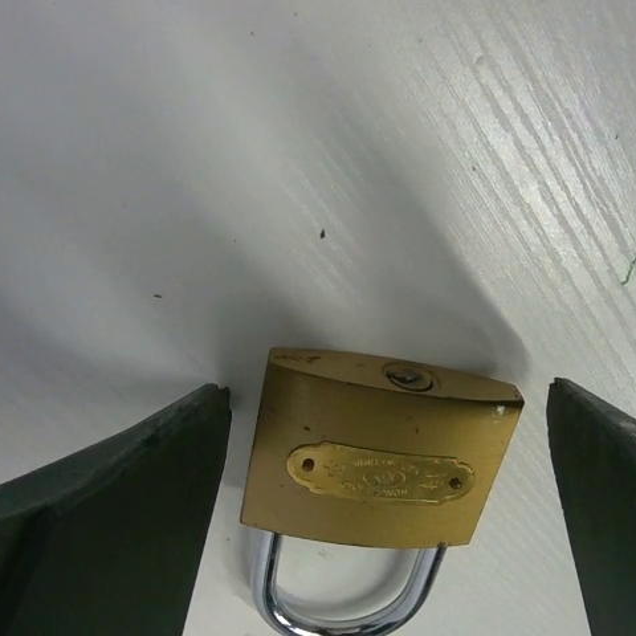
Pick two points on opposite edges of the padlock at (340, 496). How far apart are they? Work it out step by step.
True size: about 6.1 cm
Endpoints: (246, 480), (477, 520)
Size in pixels = sqrt((477 - 246)^2 + (520 - 480)^2) = 234 px
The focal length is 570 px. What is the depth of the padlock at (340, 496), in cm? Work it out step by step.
Depth = focal length * true size / size in pixels = 570 * 6.1 / 234 = 14.9 cm
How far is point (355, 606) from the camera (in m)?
0.185
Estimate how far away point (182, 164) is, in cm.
12.2
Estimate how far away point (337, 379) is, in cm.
13.1
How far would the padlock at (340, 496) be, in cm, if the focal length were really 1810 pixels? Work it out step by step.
Depth = focal length * true size / size in pixels = 1810 * 6.1 / 234 = 47.2 cm
